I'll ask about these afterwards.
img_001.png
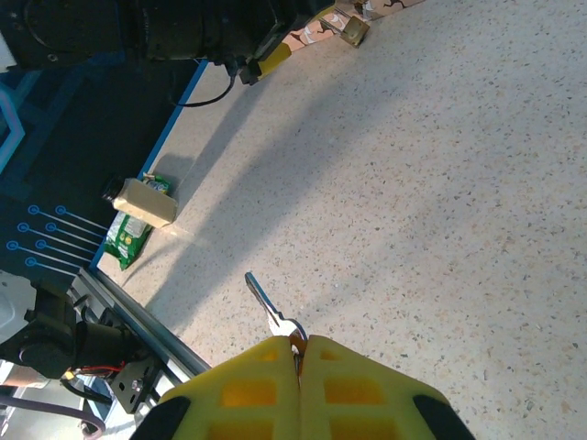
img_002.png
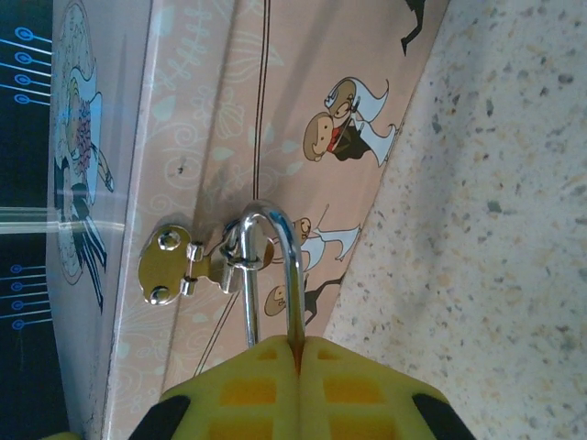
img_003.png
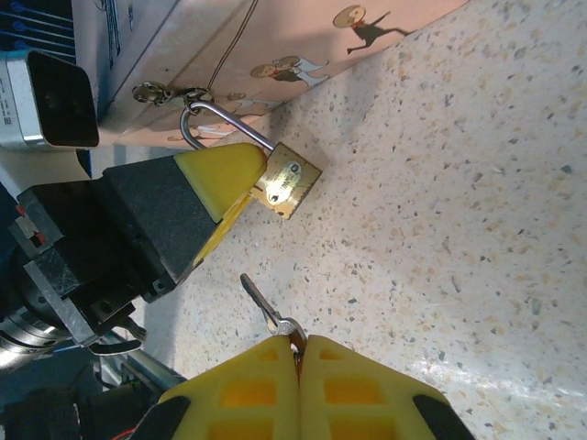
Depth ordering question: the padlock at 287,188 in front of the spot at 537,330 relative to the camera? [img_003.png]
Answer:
no
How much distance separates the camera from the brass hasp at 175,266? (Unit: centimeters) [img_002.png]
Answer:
Close to 9.2 cm.
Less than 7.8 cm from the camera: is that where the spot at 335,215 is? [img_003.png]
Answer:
no
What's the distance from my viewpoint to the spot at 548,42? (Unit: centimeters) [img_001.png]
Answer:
29.5 cm.
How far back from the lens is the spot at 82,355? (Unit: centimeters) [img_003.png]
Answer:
69.3 cm or so.
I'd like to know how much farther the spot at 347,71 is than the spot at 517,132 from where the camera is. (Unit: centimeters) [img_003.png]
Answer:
5.4 cm.
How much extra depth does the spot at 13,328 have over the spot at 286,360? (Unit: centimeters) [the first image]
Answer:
The gap is 29.1 cm.
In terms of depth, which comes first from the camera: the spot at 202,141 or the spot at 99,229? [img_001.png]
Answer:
Pretty sure it's the spot at 202,141.
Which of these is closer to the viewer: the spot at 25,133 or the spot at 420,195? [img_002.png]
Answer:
The spot at 420,195 is nearer.
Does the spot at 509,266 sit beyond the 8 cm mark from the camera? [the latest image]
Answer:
yes
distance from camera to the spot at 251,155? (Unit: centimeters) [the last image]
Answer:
That's 16.9 cm.
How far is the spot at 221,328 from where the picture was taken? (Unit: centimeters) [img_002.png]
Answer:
Approximately 11.5 cm.
